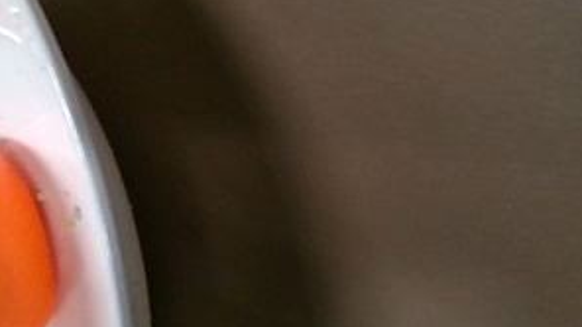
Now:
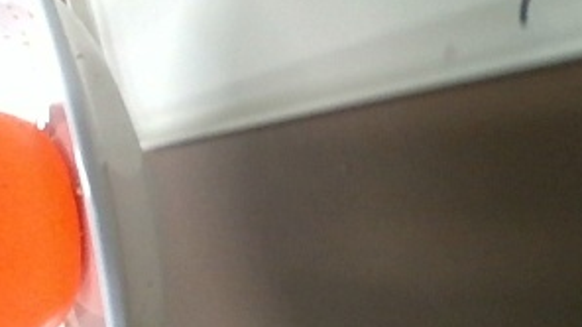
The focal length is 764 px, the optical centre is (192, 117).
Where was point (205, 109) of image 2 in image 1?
out of view
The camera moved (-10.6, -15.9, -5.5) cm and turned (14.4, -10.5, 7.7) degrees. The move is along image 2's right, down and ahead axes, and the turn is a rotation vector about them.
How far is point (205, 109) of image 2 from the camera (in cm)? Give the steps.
Same point in image 1: out of view, so can't triangulate
Depth by eye ≈ 34.3 cm
